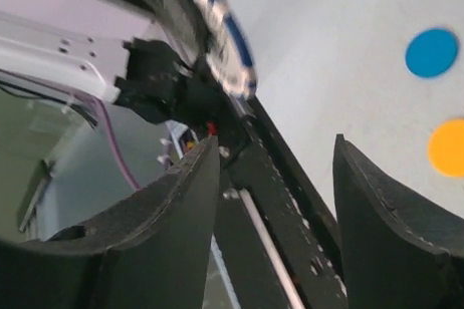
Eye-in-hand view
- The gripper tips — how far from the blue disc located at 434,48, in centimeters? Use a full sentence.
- Measured at the fingertips, my distance to the blue disc located at 434,48 is 30.8 centimeters.
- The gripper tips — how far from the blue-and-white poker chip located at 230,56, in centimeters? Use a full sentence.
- Measured at the fingertips, my distance to the blue-and-white poker chip located at 230,56 is 3.4 centimeters.
